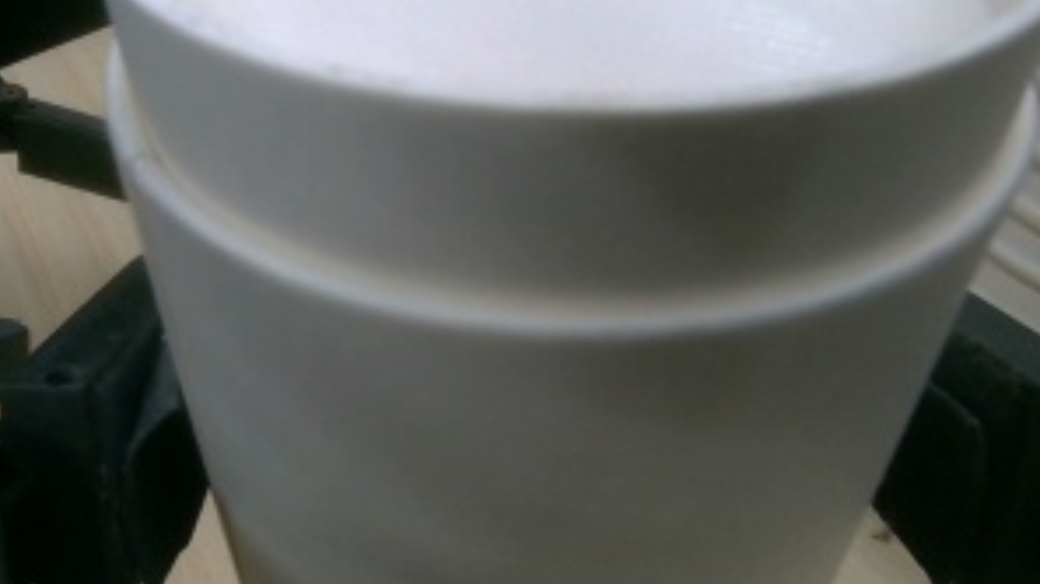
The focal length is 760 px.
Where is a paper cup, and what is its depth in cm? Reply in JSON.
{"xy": [586, 204], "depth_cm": 3.8}
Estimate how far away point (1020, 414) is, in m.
0.066
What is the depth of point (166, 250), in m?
0.051
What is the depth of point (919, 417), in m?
0.075
